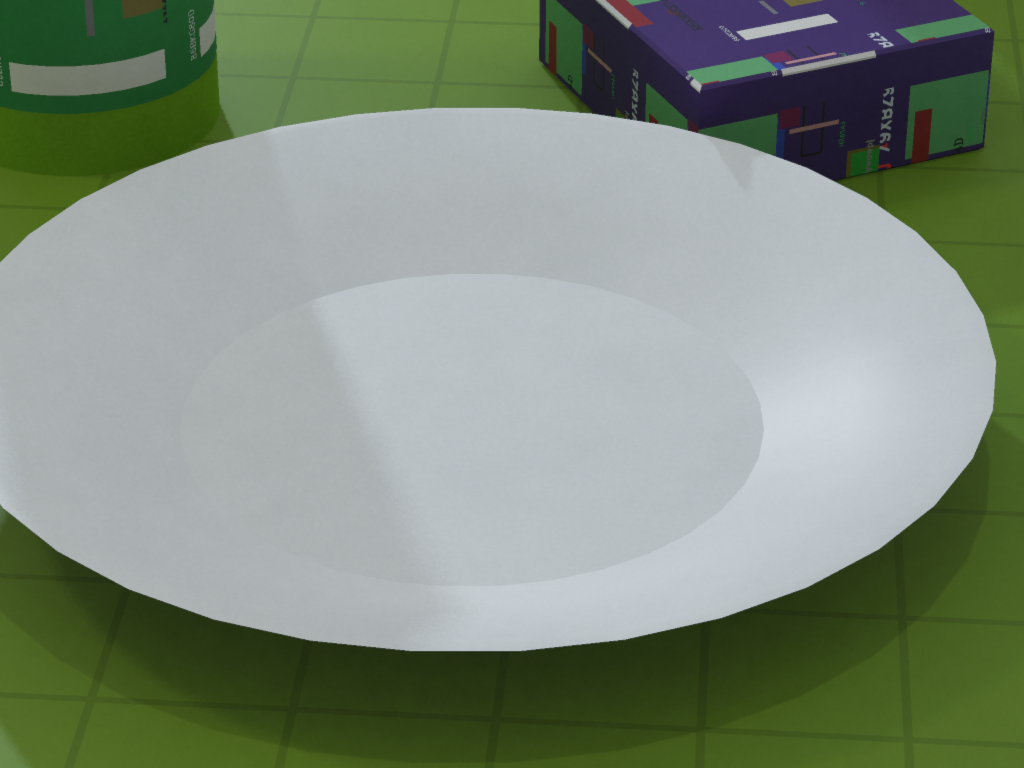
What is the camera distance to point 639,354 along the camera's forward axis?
57.9 centimetres

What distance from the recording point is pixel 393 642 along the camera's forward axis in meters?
0.472

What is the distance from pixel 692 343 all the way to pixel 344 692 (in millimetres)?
122

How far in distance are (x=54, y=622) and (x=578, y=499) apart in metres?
0.095

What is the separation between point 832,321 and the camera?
57.4 cm

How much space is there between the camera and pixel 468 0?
28.65 inches

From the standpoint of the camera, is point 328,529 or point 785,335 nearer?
point 328,529

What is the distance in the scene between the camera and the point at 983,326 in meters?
0.555

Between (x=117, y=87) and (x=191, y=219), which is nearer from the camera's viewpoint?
(x=191, y=219)

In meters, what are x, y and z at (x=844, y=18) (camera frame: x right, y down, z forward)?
(0.072, -0.079, 0.649)

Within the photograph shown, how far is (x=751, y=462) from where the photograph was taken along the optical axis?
1.792ft

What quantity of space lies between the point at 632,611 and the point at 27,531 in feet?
0.385

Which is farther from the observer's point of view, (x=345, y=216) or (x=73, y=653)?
(x=345, y=216)

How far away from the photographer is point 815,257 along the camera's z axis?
589mm

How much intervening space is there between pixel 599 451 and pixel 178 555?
86 mm

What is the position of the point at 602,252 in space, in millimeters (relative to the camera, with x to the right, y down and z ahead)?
(18, -27, 606)

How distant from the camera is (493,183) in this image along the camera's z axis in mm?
619
